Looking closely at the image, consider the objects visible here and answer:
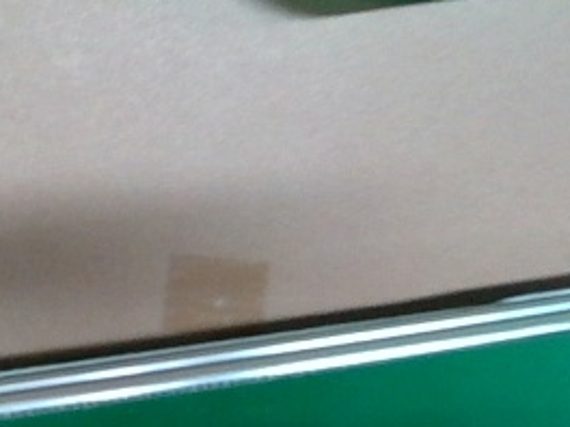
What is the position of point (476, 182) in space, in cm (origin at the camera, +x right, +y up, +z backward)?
(5.6, 0.9, -25.4)

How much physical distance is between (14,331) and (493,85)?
15.7 centimetres

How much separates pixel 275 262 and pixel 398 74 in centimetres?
6.5

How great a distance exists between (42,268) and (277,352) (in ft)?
0.284

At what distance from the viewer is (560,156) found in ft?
0.843

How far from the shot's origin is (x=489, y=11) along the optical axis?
24.7 cm

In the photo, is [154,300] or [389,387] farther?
[154,300]

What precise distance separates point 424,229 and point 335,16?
6.8 centimetres

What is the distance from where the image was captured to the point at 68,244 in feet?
0.778

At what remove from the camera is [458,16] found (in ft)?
0.808

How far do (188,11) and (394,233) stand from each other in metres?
0.088

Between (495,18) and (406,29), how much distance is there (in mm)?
26

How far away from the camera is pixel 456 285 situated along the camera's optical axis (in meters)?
0.257

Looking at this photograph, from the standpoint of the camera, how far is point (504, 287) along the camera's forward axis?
26.0 centimetres

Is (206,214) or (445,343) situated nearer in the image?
(445,343)

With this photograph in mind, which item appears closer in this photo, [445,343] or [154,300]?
[445,343]

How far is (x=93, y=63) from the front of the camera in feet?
0.759

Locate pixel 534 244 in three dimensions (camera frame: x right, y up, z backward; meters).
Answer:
(0.074, -0.010, -0.259)

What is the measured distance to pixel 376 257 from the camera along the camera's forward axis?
25.2 centimetres

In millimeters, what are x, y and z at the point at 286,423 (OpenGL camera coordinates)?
(0, -45, -178)

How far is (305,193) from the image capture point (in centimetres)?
24.6
